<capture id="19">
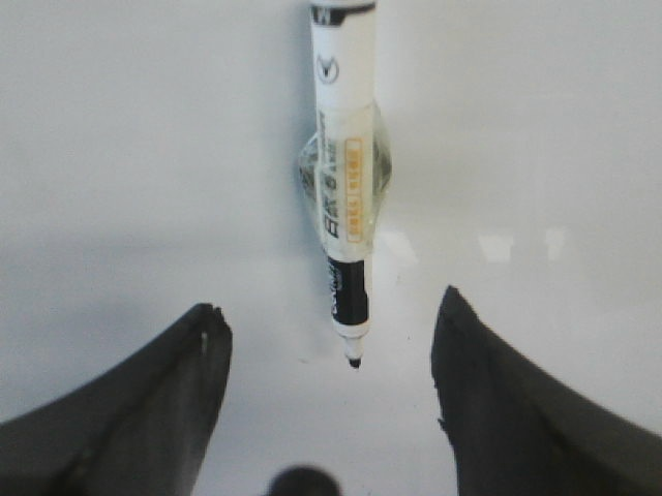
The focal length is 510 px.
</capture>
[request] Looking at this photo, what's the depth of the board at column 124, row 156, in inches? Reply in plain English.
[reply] The photo places the board at column 124, row 156 at a depth of 6.6 inches.
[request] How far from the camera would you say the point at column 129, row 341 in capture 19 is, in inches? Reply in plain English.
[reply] The point at column 129, row 341 in capture 19 is at a depth of 8.7 inches.
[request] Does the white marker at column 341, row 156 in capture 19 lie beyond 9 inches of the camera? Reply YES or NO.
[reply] NO
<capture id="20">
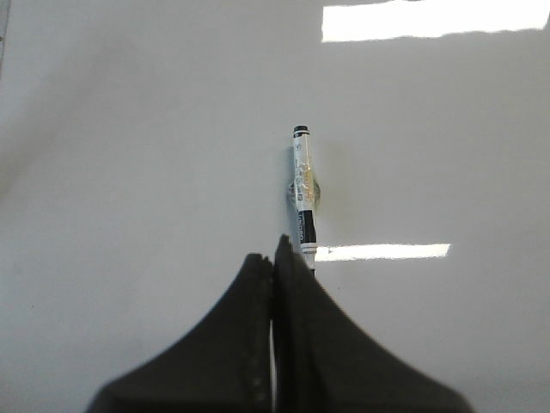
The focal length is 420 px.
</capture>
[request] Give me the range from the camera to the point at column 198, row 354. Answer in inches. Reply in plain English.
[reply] The point at column 198, row 354 is at a depth of 2.7 inches.
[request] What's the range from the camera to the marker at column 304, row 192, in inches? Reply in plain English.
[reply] Looking through the camera, the marker at column 304, row 192 is about 14.5 inches away.
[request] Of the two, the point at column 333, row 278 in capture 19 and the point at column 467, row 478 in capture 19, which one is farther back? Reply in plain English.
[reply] Of the point at column 333, row 278 in capture 19 and the point at column 467, row 478 in capture 19, the more distant from the viewpoint is the point at column 333, row 278 in capture 19.
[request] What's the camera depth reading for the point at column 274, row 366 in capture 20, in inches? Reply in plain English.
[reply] The depth at the point at column 274, row 366 in capture 20 is 4.1 inches.
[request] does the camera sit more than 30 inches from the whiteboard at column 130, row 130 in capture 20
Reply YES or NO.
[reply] NO
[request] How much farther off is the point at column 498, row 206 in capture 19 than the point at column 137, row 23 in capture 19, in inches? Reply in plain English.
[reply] The front-to-back separation from the point at column 137, row 23 in capture 19 back to the point at column 498, row 206 in capture 19 is 1.5 inches.
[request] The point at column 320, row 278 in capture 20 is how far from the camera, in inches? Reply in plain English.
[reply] The point at column 320, row 278 in capture 20 lies at roughly 14.8 inches from the camera.
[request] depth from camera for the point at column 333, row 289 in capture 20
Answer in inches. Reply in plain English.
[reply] Along the camera's viewing axis, the point at column 333, row 289 in capture 20 is 14.7 inches out.
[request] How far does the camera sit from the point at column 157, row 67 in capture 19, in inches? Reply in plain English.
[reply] The range from the camera to the point at column 157, row 67 in capture 19 is 5.9 inches.
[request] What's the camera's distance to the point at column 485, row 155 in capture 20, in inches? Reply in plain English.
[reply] Along the camera's viewing axis, the point at column 485, row 155 in capture 20 is 15.7 inches out.
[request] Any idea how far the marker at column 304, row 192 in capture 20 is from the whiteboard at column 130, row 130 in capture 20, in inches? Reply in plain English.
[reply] Taking depth into account, the marker at column 304, row 192 in capture 20 and the whiteboard at column 130, row 130 in capture 20 are 7.2 inches apart.
